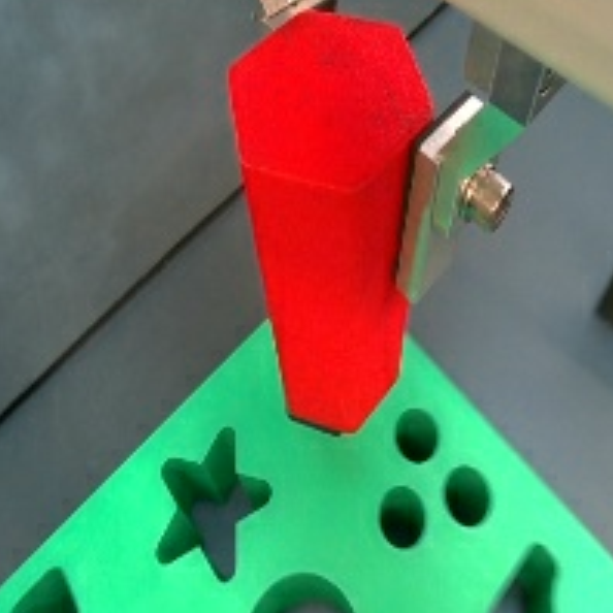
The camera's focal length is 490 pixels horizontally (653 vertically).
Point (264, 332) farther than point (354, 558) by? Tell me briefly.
Approximately 5.7 cm.

